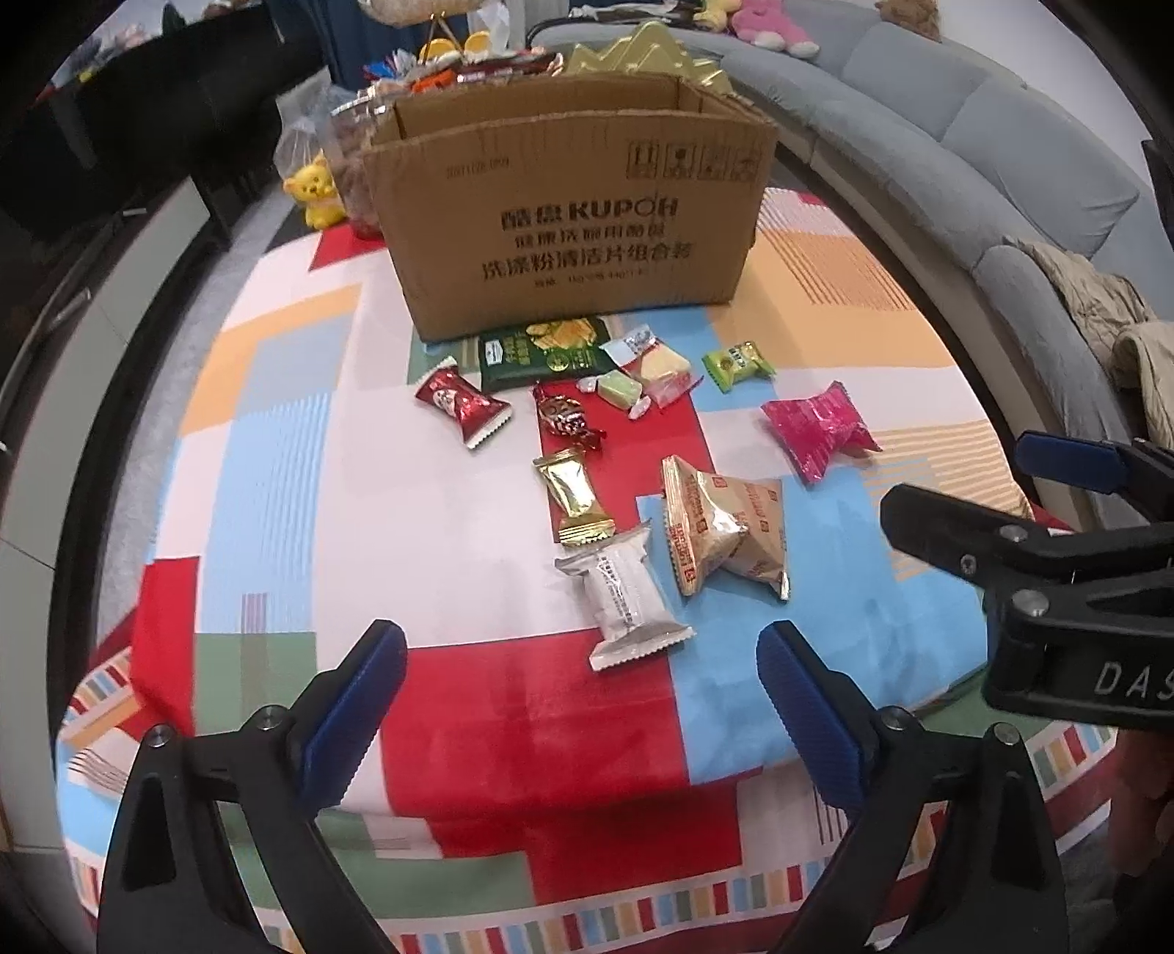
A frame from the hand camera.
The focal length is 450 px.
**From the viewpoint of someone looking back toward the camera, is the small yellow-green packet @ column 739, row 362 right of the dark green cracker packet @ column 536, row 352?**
no

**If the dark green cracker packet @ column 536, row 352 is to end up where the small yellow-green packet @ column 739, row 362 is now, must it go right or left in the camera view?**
right

